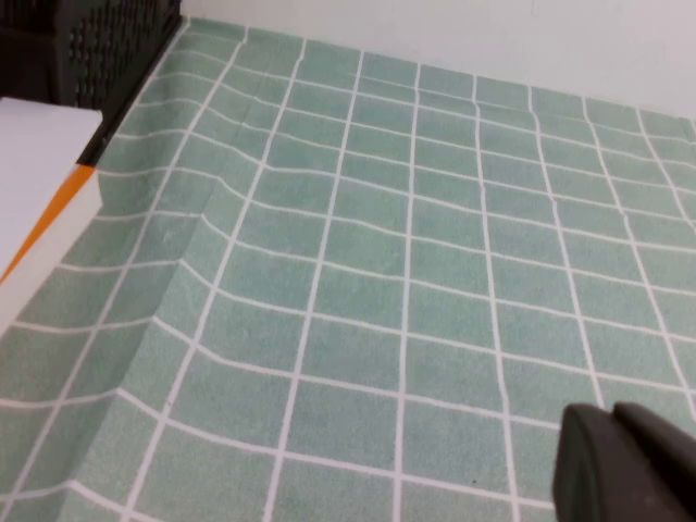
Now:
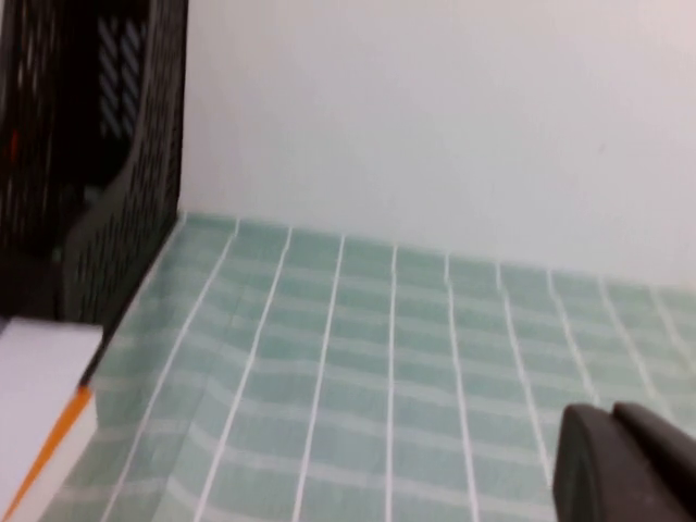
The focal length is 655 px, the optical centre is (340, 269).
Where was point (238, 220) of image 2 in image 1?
[247, 28]
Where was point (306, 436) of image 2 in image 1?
[321, 236]
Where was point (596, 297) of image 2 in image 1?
[632, 126]
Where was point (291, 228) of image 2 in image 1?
[306, 40]
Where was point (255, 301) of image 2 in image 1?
[267, 108]
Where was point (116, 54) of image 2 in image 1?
out of view
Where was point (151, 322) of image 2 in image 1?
[156, 119]
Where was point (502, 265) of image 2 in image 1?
[535, 89]
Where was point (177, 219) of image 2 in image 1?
[181, 22]
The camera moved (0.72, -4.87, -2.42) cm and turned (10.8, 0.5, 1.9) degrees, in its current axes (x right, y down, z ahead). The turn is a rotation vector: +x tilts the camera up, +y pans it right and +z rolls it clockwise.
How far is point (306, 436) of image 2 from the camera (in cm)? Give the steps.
Same point in image 1: (321, 236)
Lens distortion: small
With the camera's turn undone = (321, 236) rotated by (-10.8, -0.5, -1.9) degrees = (316, 361)
Disparity in y = 361 - 436 = -75 px
Pixels from centre = 361 - 269 = 92 px
Depth = (focal length · move down - pixels from centre · move ahead) / disparity = (655 · (-4.87) - 92 · (-2.42)) / (-75) = (-3189.85 - (-222.64)) / (-75) = -2967.21 / (-75) = 39.6 cm
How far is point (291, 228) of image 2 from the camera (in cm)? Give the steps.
Same point in image 1: (306, 40)
Lens distortion: small
With the camera's turn undone = (306, 40) rotated by (-10.8, -0.5, -1.9) degrees = (297, 173)
Disparity in y = 173 - 228 = -55 px
Pixels from centre = 173 - 269 = -96 px
Depth = (focal length · move down - pixels from centre · move ahead) / disparity = (655 · (-4.87) - (-96) · (-2.42)) / (-55) = (-3189.85 - 232.32) / (-55) = -3422.17 / (-55) = 62.2 cm
